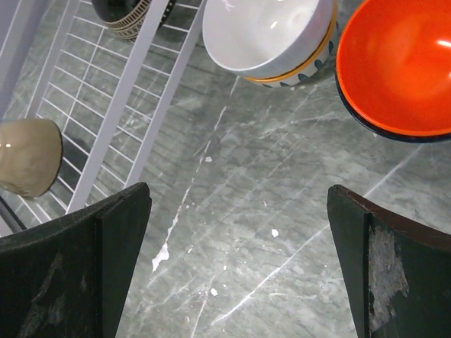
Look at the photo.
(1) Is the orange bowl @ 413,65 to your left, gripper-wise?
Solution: No.
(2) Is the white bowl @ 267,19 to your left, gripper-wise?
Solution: No.
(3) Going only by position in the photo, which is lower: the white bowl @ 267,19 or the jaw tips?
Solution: The jaw tips.
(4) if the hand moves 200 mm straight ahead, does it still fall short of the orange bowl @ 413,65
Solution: No.
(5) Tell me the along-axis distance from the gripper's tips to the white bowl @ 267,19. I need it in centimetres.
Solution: About 20.2 cm.
